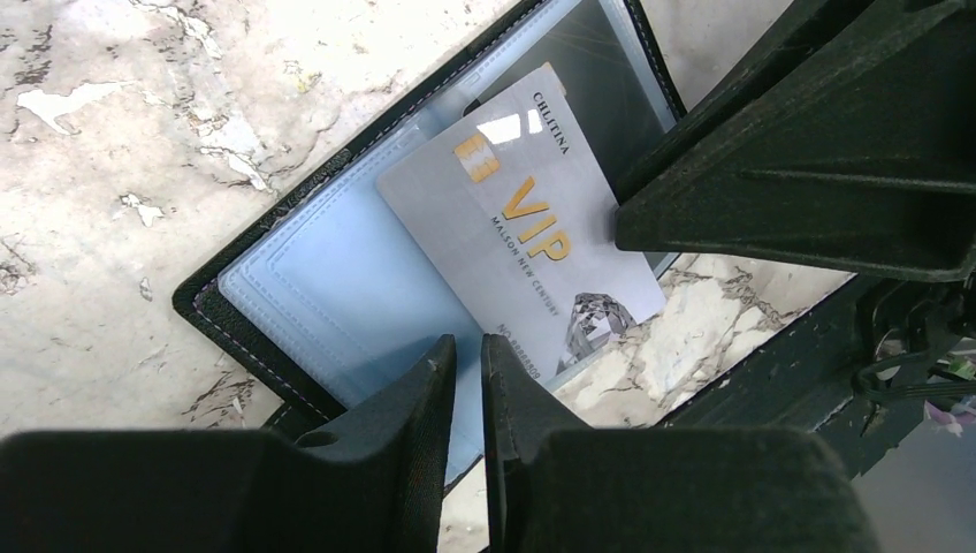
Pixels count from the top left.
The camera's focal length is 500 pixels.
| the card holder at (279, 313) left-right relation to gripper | Left. |
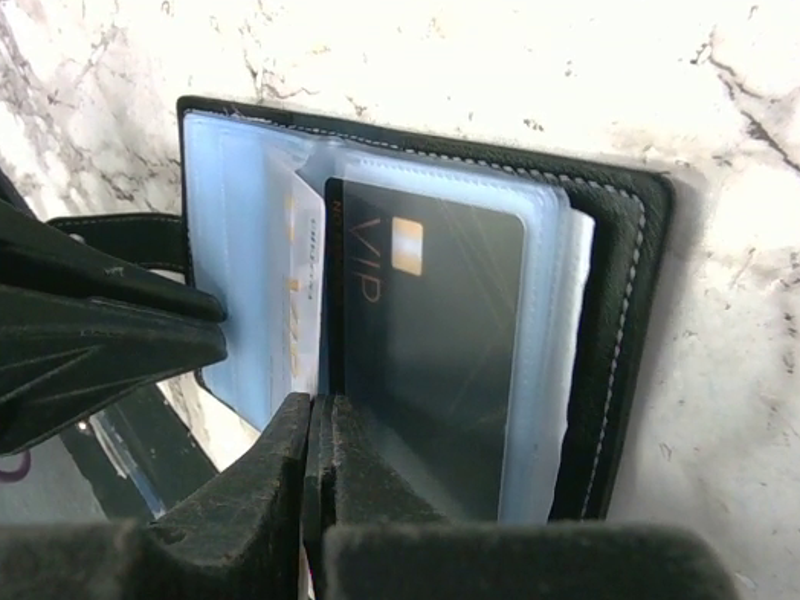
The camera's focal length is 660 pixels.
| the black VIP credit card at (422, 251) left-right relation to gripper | Right. |
